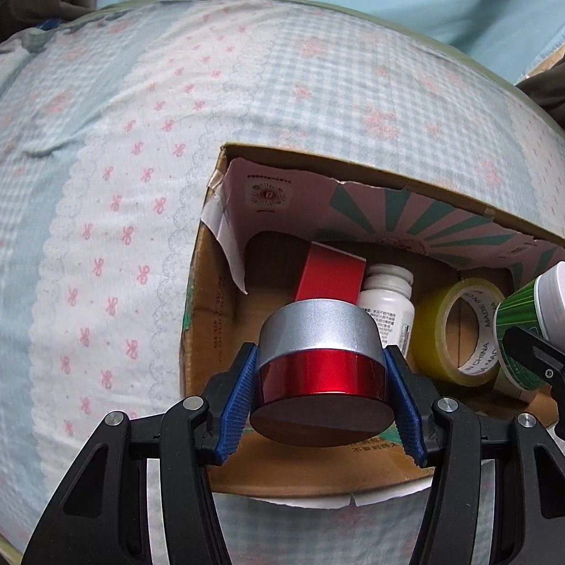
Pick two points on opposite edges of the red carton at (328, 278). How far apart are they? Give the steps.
Actual span ≈ 4.0 cm
Edge pixels: (302, 270), (360, 288)
Apparent span = √((360 − 302)² + (288 − 270)²) = 61 px
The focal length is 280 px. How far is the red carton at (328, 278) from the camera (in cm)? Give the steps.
Depth = focal length × actual span / apparent span = 280 × 4.0 / 61 = 18.4 cm
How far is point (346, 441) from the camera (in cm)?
11.0
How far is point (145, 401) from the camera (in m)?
0.17
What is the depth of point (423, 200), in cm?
16.3
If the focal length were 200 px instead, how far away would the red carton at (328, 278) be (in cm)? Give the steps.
Depth = focal length × actual span / apparent span = 200 × 4.0 / 61 = 13.1 cm
